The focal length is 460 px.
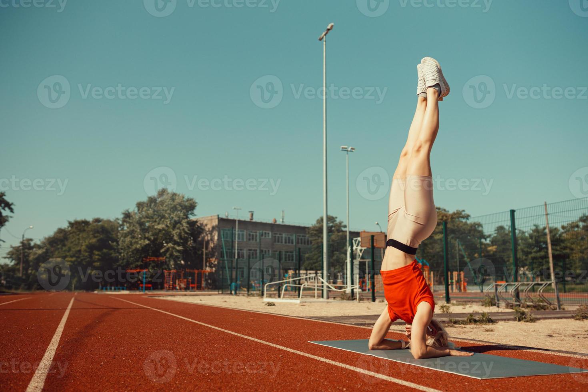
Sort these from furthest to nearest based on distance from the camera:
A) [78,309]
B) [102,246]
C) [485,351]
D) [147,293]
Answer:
[102,246], [147,293], [78,309], [485,351]

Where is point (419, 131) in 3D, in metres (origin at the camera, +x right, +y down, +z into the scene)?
(1.39, -0.72, 5.10)

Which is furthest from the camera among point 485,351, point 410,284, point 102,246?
point 102,246

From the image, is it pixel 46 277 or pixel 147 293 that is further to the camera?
pixel 46 277

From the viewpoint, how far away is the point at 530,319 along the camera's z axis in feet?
31.5

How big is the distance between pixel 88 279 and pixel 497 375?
64.6 meters

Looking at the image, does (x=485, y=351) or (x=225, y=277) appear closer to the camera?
(x=485, y=351)

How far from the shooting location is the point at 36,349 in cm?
546

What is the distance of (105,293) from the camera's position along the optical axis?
4169cm

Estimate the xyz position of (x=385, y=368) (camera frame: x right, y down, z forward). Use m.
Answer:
(0.84, 1.59, 4.23)

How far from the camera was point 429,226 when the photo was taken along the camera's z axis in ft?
15.8

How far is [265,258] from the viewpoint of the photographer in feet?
215

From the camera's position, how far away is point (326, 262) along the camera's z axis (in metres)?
19.8

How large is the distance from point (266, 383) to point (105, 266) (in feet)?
211

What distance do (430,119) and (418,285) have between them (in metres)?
1.80

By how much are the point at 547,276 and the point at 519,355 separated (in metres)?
10.8

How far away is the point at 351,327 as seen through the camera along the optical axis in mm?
8531

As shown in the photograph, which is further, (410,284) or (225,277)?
(225,277)

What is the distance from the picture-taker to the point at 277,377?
3.85 metres

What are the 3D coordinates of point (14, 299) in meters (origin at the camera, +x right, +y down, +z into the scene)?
(-13.07, 4.81, 21.45)

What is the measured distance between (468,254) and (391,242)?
1396 cm

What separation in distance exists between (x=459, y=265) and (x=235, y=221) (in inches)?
2003

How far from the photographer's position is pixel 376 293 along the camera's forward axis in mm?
26766
